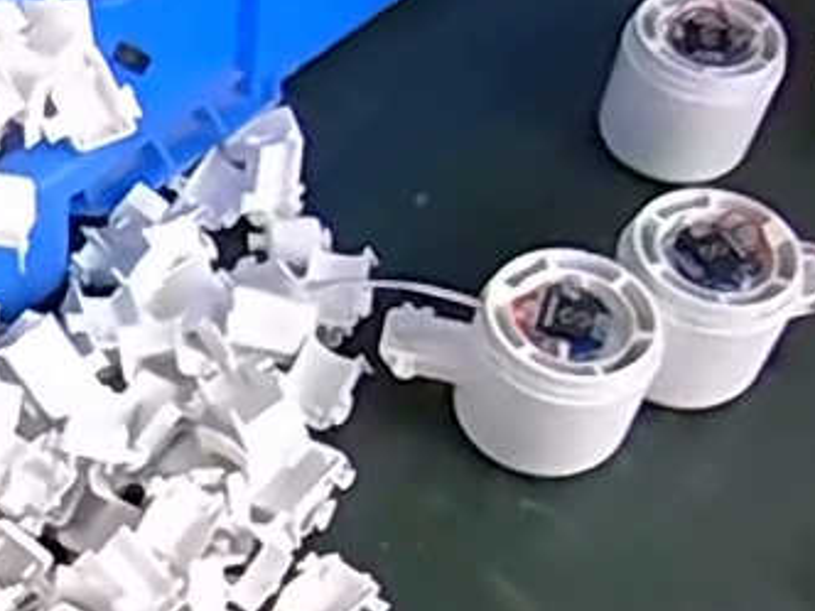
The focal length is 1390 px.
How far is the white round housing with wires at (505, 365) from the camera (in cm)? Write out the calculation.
Opposite edges: (377, 349), (664, 349)
True span ~ 9.4 cm
Span in the image = 664 - 377 = 287 px
Distance from the camera = focal length * true span / span in the image = 1390 * 9.4 / 287 = 45.5 cm
